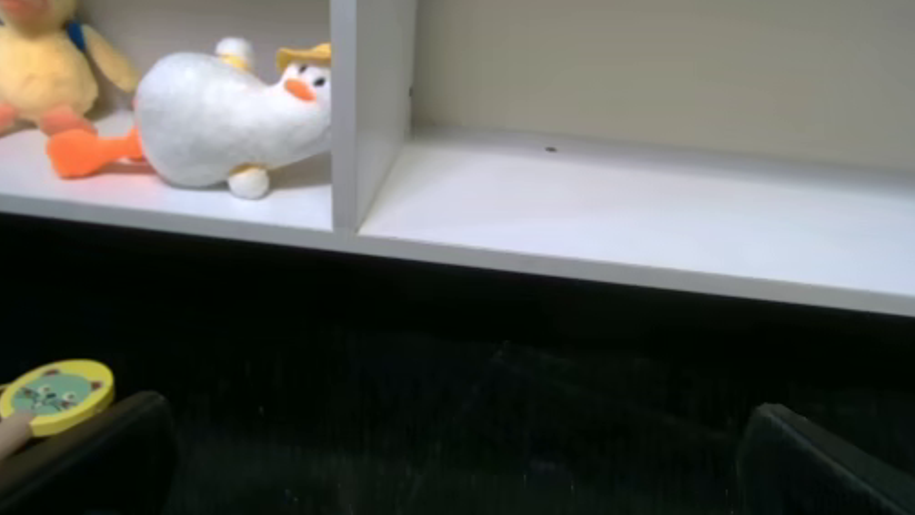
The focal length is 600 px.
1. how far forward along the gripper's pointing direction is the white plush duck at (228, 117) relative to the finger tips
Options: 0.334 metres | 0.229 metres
0.229 metres
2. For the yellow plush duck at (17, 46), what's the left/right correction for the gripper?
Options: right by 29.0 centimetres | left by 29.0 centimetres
left by 29.0 centimetres
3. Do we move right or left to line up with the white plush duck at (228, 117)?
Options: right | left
left
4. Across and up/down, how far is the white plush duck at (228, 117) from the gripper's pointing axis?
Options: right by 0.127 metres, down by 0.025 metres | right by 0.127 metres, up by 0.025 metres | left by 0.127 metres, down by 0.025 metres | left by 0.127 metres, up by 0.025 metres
left by 0.127 metres, down by 0.025 metres
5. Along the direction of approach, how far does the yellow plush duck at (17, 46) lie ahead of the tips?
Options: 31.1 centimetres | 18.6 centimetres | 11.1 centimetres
31.1 centimetres
